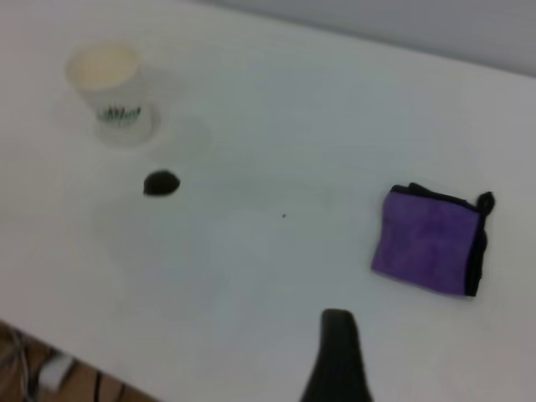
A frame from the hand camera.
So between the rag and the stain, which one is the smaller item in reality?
the stain
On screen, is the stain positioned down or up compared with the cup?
down
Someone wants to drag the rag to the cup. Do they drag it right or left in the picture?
left
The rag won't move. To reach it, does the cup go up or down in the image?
down
